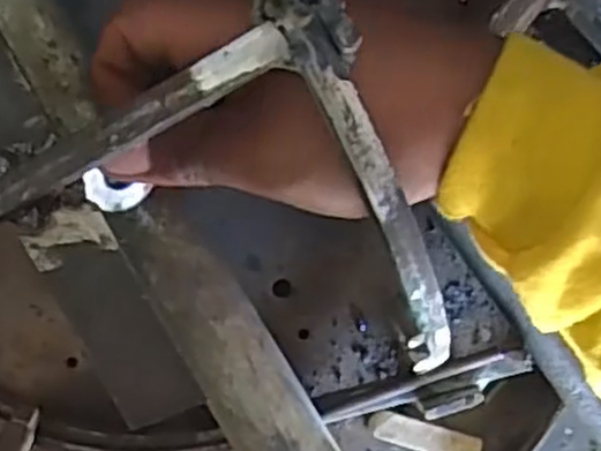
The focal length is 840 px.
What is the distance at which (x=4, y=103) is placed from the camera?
235 mm

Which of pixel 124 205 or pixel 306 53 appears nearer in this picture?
pixel 306 53

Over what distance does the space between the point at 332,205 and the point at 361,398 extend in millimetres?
108

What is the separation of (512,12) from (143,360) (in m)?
0.195

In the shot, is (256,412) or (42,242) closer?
(42,242)

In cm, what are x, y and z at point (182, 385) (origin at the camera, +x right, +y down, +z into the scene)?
(-3.3, 4.6, 24.0)

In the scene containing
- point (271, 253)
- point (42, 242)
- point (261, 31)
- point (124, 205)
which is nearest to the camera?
point (261, 31)

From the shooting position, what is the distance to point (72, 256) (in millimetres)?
239

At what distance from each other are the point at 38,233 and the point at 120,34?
6.5 centimetres

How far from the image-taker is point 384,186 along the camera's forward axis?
0.747 ft

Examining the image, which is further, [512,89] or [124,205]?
[124,205]

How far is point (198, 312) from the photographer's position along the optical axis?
290 millimetres

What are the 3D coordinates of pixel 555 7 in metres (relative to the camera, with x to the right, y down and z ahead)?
(0.101, -0.086, 0.333)

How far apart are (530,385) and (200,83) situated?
7.95 inches

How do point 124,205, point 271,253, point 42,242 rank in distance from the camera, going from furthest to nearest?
point 271,253 → point 124,205 → point 42,242

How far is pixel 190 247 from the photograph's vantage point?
291mm

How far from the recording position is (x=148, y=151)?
0.256 metres

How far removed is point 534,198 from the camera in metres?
0.233

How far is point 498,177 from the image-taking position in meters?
0.238

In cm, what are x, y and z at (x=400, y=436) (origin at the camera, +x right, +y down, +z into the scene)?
(4.1, 8.6, 33.9)

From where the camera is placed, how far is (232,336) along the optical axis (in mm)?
292

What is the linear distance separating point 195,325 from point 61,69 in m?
0.097
